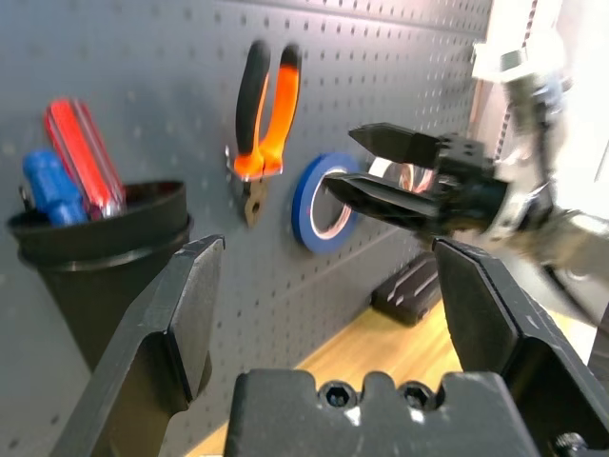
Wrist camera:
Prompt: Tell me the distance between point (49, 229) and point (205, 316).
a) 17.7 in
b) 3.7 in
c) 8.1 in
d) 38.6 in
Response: b) 3.7 in

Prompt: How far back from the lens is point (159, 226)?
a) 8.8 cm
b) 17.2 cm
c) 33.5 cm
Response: b) 17.2 cm

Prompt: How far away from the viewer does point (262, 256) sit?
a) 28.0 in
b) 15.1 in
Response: b) 15.1 in

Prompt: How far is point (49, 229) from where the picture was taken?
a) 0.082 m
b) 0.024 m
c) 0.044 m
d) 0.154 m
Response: d) 0.154 m

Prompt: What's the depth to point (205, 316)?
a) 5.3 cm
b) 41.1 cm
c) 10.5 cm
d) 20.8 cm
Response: c) 10.5 cm

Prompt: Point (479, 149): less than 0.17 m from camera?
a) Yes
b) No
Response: b) No

